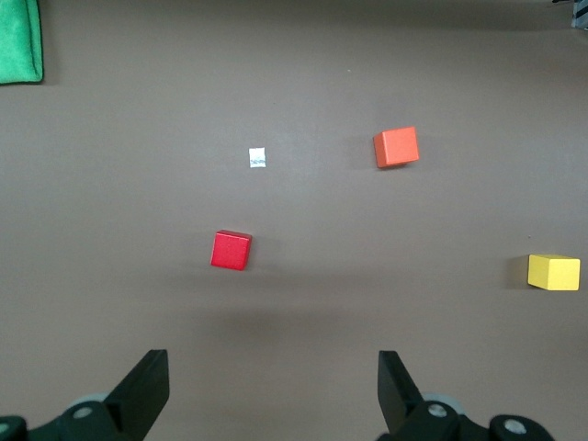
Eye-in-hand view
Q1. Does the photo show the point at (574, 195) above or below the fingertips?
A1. The point at (574, 195) appears above the fingertips in the photo.

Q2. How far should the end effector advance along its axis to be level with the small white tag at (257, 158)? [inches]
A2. About 15.9 inches.

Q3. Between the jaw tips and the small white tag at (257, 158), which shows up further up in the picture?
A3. The small white tag at (257, 158) is further up in the picture.

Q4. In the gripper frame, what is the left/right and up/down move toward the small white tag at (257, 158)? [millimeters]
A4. The sideways and vertical offset from the gripper's axis to the small white tag at (257, 158) is 51 millimeters left and 130 millimeters up.

